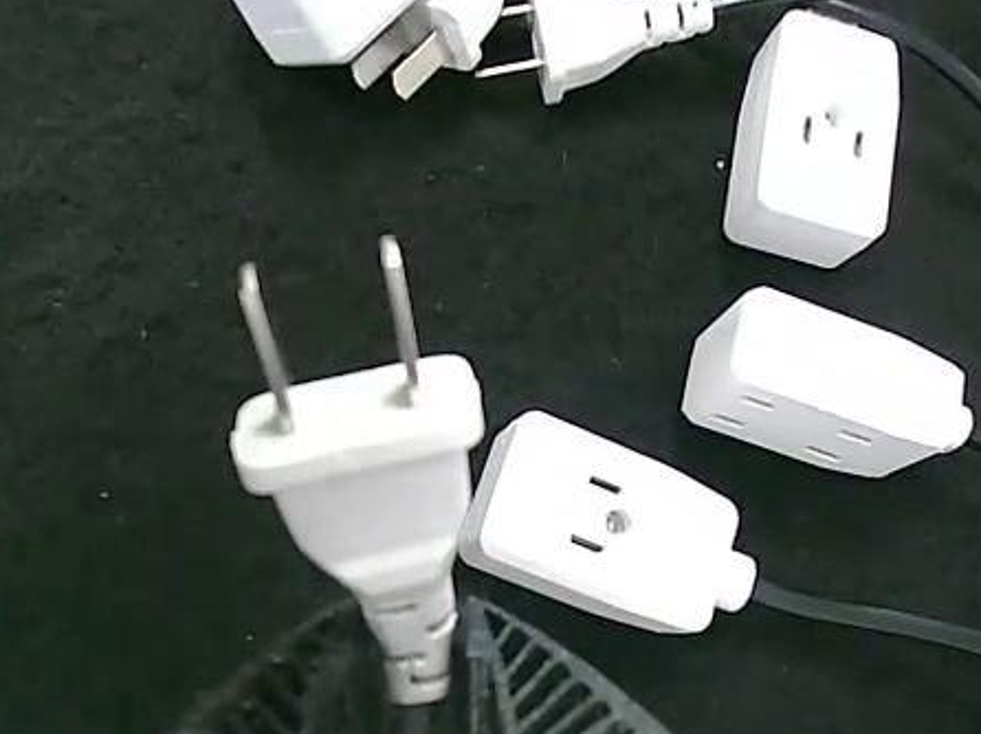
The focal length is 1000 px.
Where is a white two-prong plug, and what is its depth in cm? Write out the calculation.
Pixel: (350, 460)
Edge pixels: (235, 460), (470, 475)
Apparent size = √((470 - 235)² + (475 - 460)²) = 235 px
True size ≈ 2.4 cm
Depth = focal length × true size / apparent size = 1000 × 2.4 / 235 = 10.2 cm
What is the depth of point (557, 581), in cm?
18.3
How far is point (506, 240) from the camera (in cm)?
21.0
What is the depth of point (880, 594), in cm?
21.4
